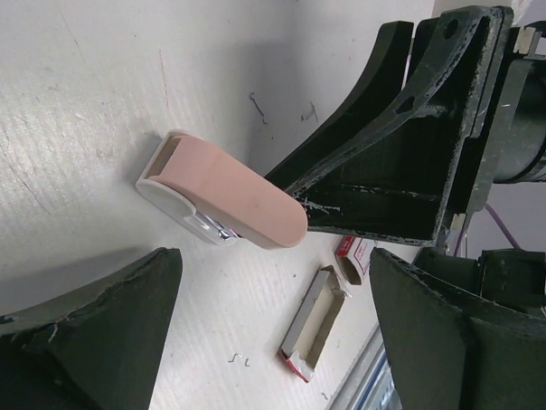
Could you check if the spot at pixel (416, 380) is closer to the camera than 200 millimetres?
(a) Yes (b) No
(a) Yes
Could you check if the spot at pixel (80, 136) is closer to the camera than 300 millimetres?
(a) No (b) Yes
(b) Yes
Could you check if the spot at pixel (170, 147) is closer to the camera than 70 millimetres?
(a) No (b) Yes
(a) No
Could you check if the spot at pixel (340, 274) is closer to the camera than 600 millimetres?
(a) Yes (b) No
(a) Yes
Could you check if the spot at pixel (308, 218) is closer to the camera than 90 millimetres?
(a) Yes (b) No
(b) No
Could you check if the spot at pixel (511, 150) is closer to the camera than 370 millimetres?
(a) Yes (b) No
(a) Yes
